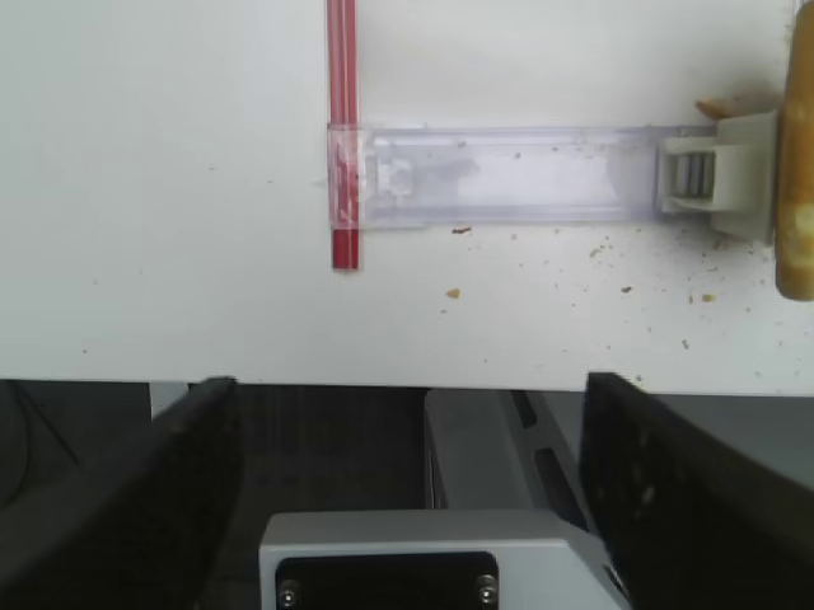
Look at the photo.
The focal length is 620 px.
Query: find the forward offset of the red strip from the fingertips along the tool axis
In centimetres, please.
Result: ~14.2cm
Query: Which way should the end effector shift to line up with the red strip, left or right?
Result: left
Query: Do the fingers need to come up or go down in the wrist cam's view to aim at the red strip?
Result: up
